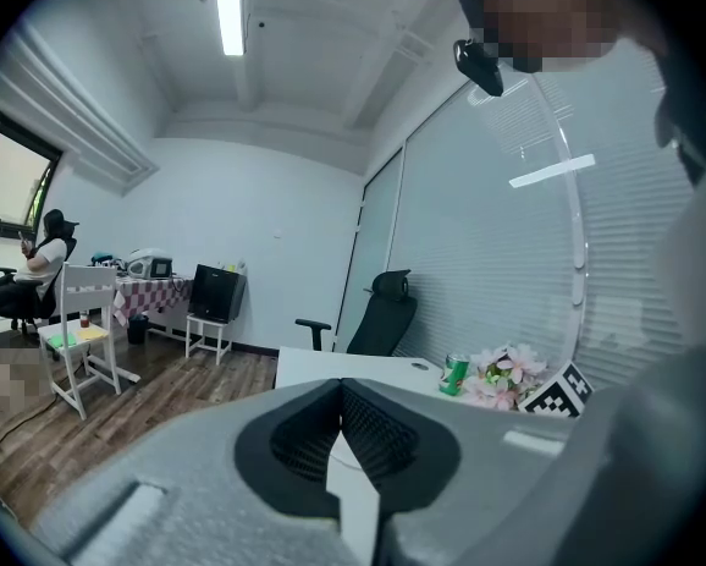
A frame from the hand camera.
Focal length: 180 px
Is point (211, 342) out past 2.9m from the camera?

no

Find the green can. Give the pixel, then the depth in m.

(454, 374), 0.4m

